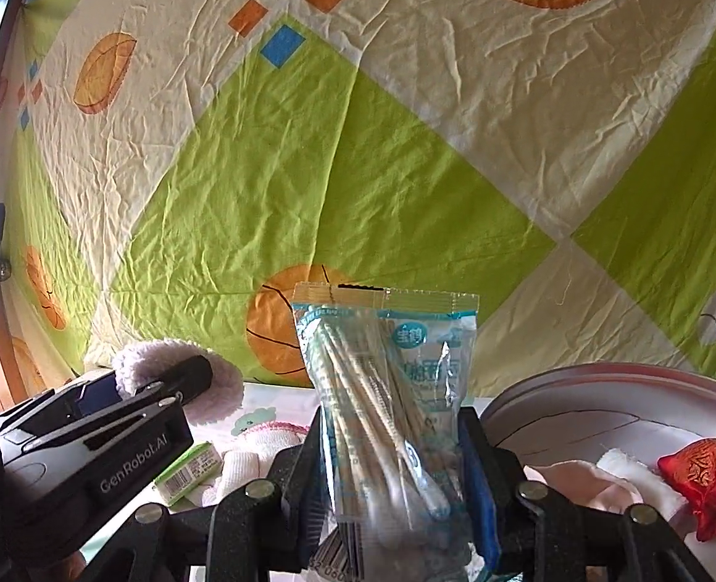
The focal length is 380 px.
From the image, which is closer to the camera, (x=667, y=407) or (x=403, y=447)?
(x=403, y=447)

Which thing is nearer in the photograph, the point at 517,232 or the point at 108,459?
the point at 108,459

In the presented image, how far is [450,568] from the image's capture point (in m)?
0.073

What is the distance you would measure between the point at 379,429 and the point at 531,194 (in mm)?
280

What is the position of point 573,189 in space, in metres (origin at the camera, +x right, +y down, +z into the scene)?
(0.189, -0.095, 0.290)

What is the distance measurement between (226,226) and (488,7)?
33.7cm

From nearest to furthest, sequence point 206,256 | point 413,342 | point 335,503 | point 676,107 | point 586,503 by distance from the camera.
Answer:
point 335,503, point 413,342, point 586,503, point 676,107, point 206,256

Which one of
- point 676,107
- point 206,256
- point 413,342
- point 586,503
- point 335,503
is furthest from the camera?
point 206,256

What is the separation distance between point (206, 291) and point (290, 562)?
37.8 centimetres

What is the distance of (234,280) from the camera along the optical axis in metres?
0.389

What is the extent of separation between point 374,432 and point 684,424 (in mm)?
347

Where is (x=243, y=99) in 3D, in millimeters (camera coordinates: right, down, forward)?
(-119, -195, 339)

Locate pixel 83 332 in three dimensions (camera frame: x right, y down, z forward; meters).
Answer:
(-0.471, 0.059, 0.520)

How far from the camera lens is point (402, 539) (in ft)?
0.251

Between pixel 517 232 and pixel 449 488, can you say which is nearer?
pixel 449 488

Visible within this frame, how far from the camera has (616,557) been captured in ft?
0.168

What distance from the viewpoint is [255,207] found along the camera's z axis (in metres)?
0.361

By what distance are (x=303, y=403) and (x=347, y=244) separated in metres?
0.186

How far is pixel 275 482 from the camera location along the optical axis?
0.081m

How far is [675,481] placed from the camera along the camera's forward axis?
168 millimetres

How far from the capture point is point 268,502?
0.238 ft

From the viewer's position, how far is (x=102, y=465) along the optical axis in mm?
82

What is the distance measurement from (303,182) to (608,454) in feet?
1.132
